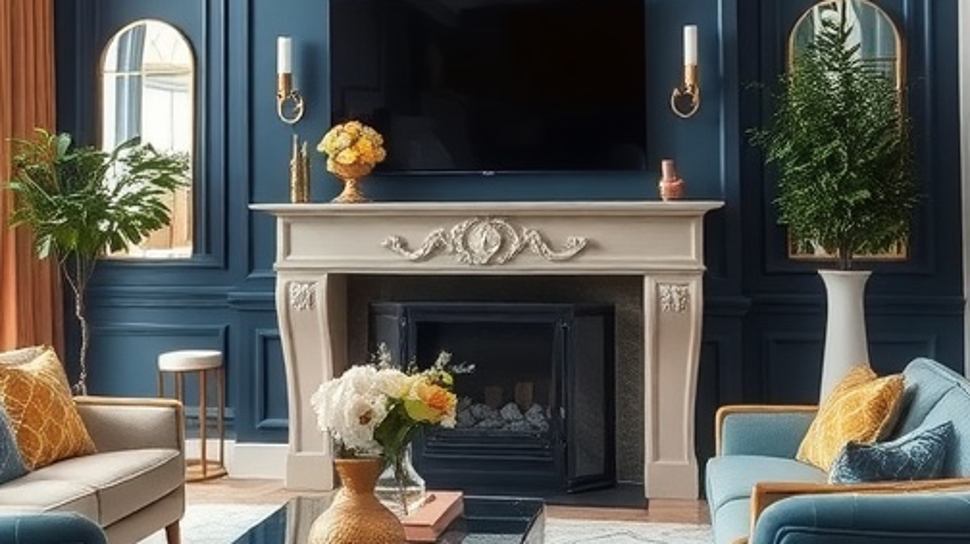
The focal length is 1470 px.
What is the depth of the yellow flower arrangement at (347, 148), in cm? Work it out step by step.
Endpoints: (317, 148), (385, 148)
Physical span ≈ 28.0 cm
Span in pixels = 385 - 317 = 68 px
Distance from the camera = focal length × physical span / span in pixels = 1470 × 28.0 / 68 = 605.3 cm
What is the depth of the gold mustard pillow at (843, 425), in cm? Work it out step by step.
Endpoints: (871, 369), (822, 471)
Physical span ≈ 28.4 cm
Span in pixels = √((871 - 822)² + (471 - 369)²) = 113 px
Distance from the camera = focal length × physical span / span in pixels = 1470 × 28.4 / 113 = 369.5 cm
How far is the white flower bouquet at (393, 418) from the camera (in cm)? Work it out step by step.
Endpoints: (447, 354), (387, 507)
Physical span ≈ 27.7 cm
Span in pixels = √((447 - 387)² + (507 - 354)²) = 164 px
Distance from the camera = focal length × physical span / span in pixels = 1470 × 27.7 / 164 = 248.3 cm
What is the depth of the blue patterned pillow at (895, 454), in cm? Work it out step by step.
Endpoints: (829, 475), (954, 446)
Physical span ≈ 25.2 cm
Span in pixels = √((954 - 829)² + (475 - 446)²) = 128 px
Distance from the camera = focal length × physical span / span in pixels = 1470 × 25.2 / 128 = 289.4 cm
